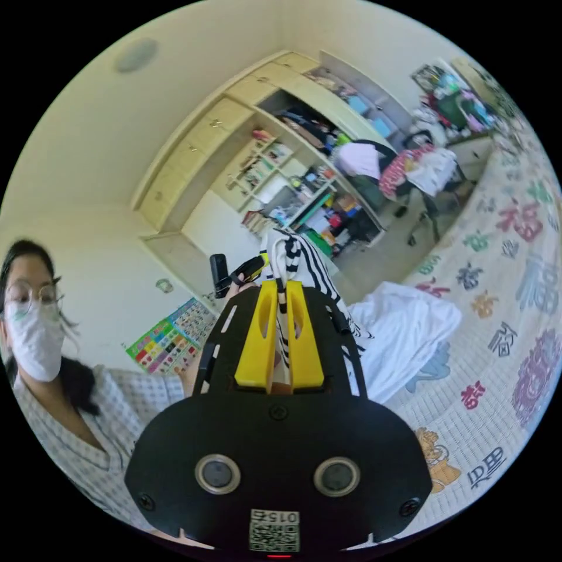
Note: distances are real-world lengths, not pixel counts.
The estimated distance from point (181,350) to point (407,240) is 2.30 m.
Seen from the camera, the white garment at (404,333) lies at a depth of 0.29 m.
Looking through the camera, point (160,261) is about 1.58 m away.
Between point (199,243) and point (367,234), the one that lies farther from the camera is point (199,243).
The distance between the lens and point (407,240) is 1.26 m.
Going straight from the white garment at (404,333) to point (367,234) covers 1.77 m.
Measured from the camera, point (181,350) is 1.21 m away.
